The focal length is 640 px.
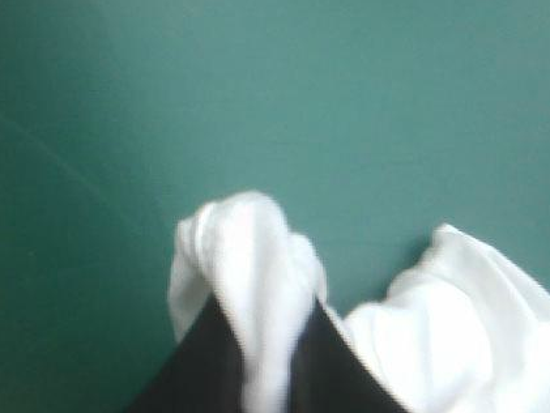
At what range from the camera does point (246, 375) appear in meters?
0.092

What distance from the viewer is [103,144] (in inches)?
10.80

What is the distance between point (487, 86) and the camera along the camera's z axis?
28.8cm

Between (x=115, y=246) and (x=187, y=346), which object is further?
(x=115, y=246)

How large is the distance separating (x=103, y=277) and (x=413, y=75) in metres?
0.160

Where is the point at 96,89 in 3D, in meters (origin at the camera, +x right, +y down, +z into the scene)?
(-0.079, -0.051, 0.280)

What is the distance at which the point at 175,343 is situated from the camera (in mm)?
258

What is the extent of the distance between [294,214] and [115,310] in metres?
0.081

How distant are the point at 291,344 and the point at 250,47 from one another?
0.708 feet

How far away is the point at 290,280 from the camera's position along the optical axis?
0.109 m

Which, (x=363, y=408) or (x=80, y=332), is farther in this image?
(x=80, y=332)

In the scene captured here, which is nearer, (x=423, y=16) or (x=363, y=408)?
(x=363, y=408)

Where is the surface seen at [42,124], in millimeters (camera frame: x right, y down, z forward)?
(-100, -35, 275)

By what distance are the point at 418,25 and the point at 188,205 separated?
13.4 cm

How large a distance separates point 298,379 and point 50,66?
0.237 m

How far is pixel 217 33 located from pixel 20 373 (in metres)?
0.163

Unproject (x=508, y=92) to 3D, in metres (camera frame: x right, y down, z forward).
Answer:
(0.104, -0.051, 0.288)

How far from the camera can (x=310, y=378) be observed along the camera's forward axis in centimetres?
8.4

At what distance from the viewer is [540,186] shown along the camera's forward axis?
0.279m

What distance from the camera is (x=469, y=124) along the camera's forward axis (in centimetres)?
28.4

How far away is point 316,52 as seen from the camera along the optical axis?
0.947 feet
